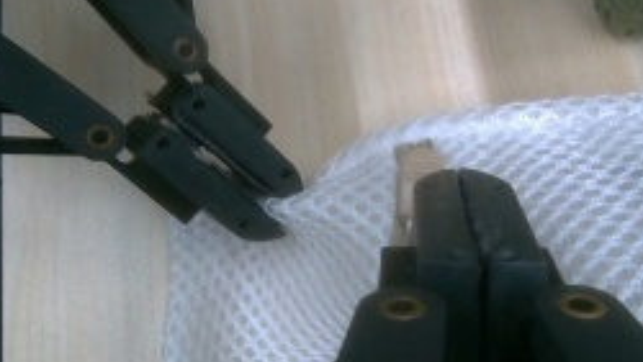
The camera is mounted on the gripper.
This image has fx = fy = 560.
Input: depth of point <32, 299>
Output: 175 millimetres
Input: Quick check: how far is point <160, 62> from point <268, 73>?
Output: 56 millimetres
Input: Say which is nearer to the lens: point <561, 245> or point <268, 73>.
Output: Point <561, 245>
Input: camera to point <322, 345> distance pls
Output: 130 millimetres
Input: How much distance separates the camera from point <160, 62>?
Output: 121 millimetres
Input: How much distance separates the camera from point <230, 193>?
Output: 130 millimetres
